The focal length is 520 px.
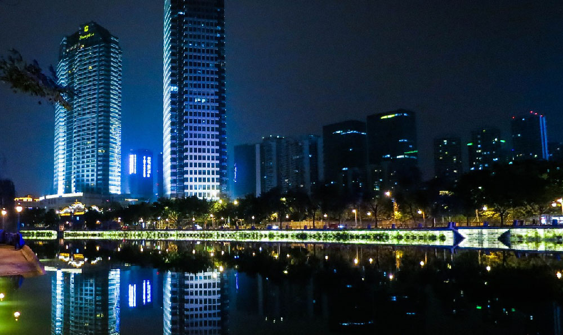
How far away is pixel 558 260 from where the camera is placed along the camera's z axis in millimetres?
27031

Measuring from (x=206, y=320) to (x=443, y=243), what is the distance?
42.2 metres

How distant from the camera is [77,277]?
74.1 ft

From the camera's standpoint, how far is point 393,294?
52.5 feet

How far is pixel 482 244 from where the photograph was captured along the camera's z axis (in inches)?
1769

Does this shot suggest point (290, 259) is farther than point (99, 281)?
Yes

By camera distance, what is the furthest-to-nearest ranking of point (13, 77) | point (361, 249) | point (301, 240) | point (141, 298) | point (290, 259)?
1. point (301, 240)
2. point (361, 249)
3. point (290, 259)
4. point (141, 298)
5. point (13, 77)

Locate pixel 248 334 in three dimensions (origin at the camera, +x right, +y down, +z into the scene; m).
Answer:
(-0.71, 3.59, 11.14)

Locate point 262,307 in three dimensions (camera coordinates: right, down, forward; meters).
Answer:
(-0.54, 3.96, 14.73)

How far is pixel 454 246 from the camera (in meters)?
44.0

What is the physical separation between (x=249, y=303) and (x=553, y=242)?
3895 centimetres

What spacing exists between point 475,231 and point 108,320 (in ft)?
174

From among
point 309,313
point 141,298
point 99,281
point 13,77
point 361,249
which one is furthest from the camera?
point 361,249

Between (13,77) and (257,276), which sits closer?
(13,77)

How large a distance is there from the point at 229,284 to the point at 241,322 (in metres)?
7.92

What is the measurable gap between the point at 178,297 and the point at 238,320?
4.54 m

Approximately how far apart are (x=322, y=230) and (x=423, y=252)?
123 feet

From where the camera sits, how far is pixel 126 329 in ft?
38.3

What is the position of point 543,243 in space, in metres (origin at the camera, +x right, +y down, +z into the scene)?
(22.25, 6.47, 44.19)

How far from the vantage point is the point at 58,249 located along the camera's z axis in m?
55.4

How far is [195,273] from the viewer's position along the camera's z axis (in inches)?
963

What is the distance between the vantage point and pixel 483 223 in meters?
73.1

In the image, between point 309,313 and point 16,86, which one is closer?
point 16,86
